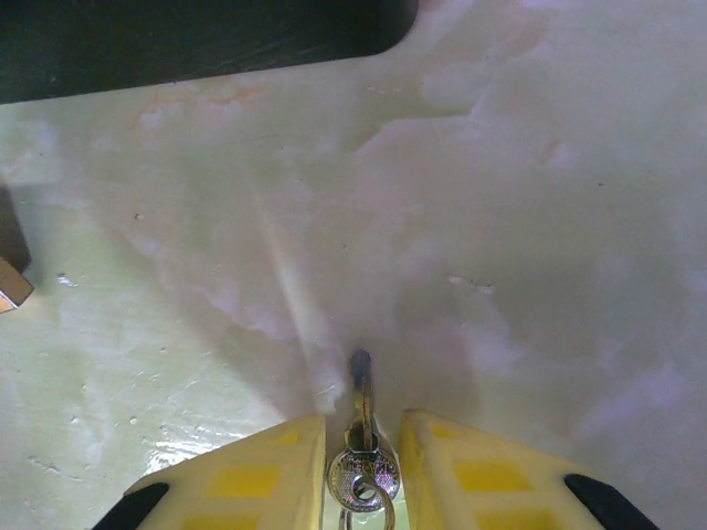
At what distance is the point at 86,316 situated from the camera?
0.110 meters

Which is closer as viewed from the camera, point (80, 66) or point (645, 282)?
point (645, 282)

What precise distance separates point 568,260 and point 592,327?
15 millimetres

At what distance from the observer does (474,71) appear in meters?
0.097

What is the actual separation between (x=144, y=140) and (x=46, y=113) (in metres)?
0.032

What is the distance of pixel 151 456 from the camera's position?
0.104 metres

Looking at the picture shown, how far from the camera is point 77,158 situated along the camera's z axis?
0.372 feet

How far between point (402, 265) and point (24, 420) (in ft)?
0.348

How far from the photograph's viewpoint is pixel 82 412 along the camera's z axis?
0.108 metres

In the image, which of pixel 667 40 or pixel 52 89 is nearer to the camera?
pixel 667 40

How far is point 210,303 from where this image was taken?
0.342 feet

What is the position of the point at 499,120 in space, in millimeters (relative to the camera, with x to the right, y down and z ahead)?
(32, -32, 95)

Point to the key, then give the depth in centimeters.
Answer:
(361, 387), 9.6 centimeters

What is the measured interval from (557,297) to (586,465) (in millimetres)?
35

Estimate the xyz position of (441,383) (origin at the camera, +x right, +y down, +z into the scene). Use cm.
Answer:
(1.8, 2.6, 9.3)

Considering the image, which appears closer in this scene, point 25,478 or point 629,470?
point 629,470

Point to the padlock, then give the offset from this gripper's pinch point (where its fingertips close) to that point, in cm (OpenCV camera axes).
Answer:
[11, 285], offset (-8.7, -3.2, 1.2)

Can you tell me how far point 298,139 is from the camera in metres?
0.103

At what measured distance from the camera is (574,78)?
93 mm
